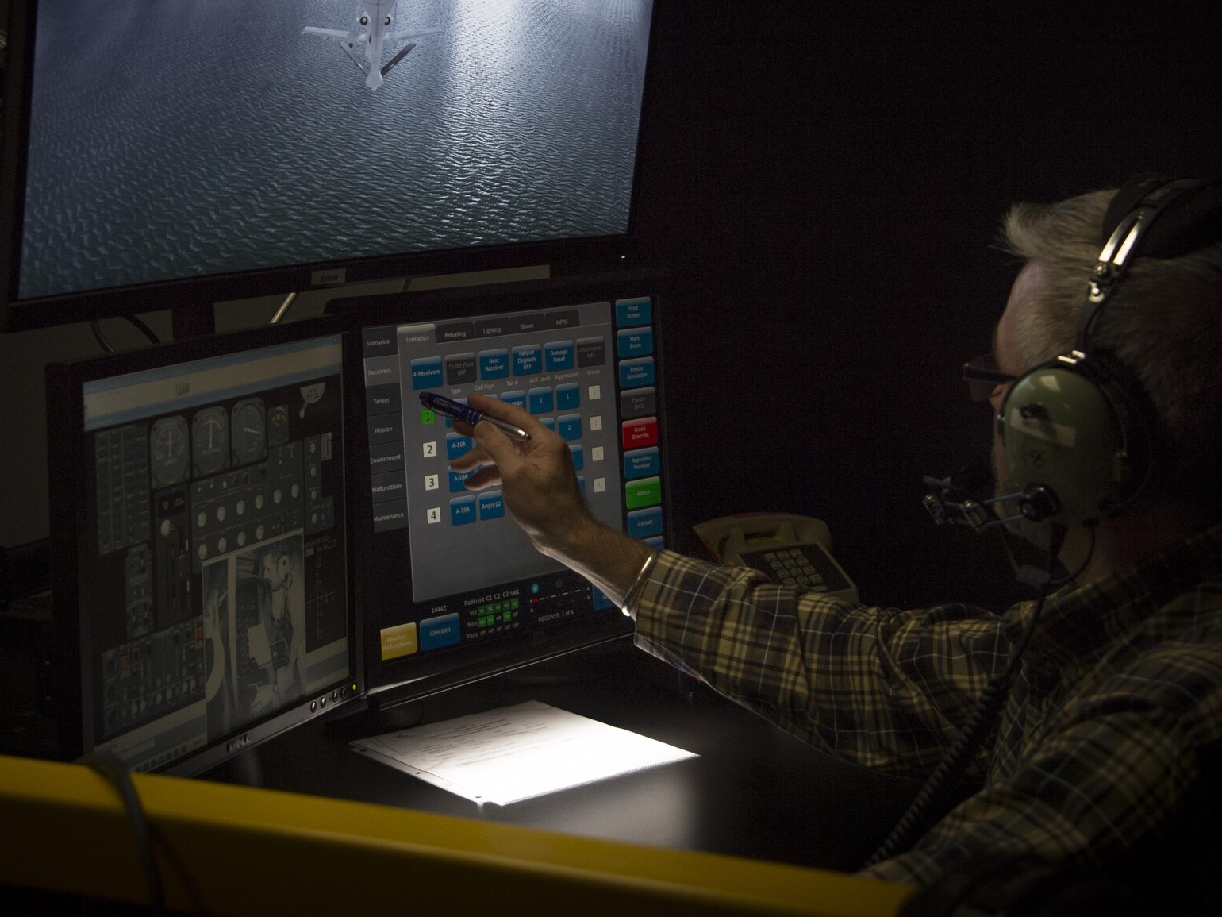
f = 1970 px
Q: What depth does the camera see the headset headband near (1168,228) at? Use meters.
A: I'd say 1.191 meters.
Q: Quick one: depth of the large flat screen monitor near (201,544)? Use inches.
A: 51.5 inches.
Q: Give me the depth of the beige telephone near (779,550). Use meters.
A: Looks like 1.683 meters.
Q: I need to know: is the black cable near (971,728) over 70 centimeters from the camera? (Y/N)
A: Y.
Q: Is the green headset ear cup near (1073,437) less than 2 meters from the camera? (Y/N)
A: Y.
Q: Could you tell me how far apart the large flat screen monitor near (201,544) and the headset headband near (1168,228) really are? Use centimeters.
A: It's about 64.9 centimeters.
